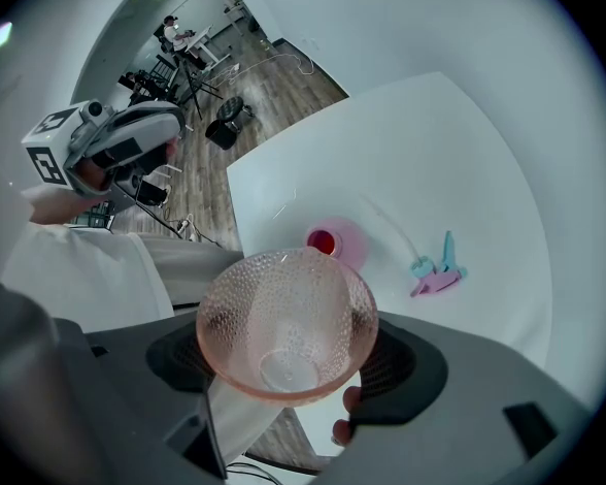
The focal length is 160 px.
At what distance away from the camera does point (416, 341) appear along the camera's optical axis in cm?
4.7

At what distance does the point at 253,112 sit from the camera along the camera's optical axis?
1380 mm

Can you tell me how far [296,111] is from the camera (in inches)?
47.62

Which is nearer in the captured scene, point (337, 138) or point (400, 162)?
point (400, 162)

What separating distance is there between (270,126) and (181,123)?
1.59m

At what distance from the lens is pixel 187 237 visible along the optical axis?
4.946ft

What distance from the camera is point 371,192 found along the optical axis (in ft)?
0.81

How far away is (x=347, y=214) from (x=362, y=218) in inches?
0.98

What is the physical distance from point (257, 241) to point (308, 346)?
26.8cm

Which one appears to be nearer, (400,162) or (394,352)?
(394,352)

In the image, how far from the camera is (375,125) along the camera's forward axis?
0.25 m

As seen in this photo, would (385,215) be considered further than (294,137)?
No

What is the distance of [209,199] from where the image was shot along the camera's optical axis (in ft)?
4.79

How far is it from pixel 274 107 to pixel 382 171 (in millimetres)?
1705

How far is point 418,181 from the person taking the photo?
221 millimetres

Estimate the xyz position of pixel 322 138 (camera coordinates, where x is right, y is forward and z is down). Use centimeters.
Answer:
(4.2, 28.1, -21.0)

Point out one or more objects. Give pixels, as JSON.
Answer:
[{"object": "little pink container", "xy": [335, 243]}, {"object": "white table", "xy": [446, 148]}]

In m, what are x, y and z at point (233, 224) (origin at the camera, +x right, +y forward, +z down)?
(-0.630, 1.328, -0.161)
